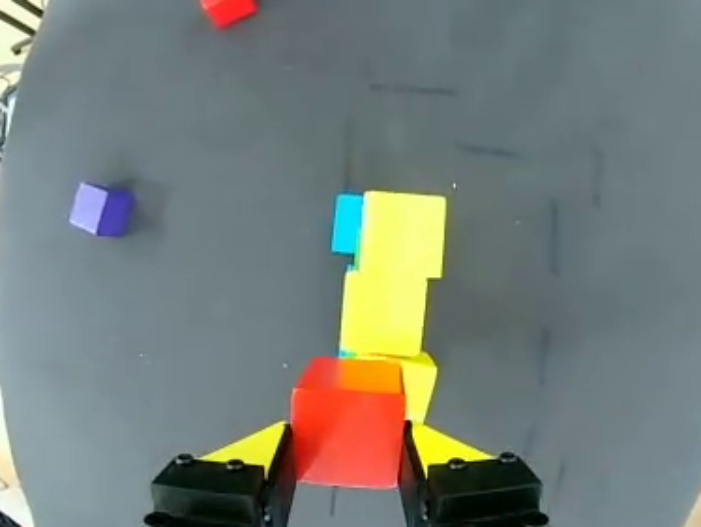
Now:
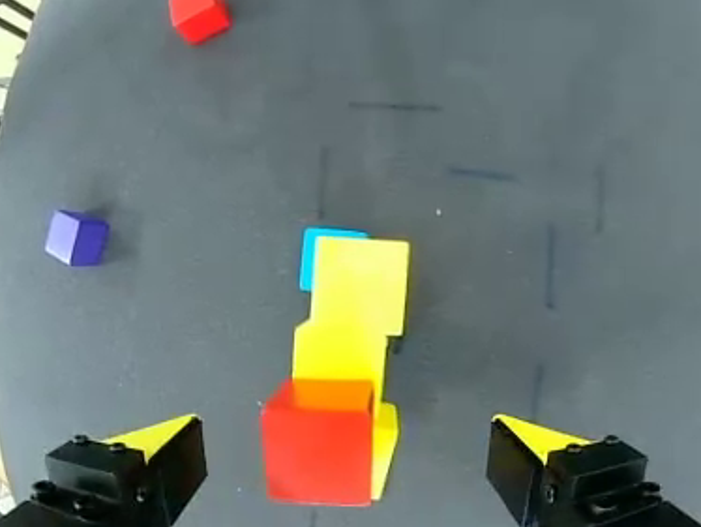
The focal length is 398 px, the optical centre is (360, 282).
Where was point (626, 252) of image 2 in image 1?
[622, 226]
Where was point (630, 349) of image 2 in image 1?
[627, 316]
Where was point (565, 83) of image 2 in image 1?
[566, 73]
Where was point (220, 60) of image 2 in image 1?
[246, 43]
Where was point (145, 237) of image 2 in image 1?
[171, 208]
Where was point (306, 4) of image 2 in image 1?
out of view
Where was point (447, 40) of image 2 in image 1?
[460, 31]
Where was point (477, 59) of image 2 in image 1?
[487, 49]
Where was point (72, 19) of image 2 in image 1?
[92, 0]
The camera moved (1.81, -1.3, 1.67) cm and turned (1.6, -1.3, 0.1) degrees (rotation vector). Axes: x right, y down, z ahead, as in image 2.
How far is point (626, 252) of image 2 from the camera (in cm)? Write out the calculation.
In image 1: (622, 226)
Lens distortion: too large to triangulate
Depth ≈ 19.8 cm
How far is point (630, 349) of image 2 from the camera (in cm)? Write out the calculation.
In image 1: (627, 316)
Lens distortion: too large to triangulate
Depth ≈ 20.1 cm
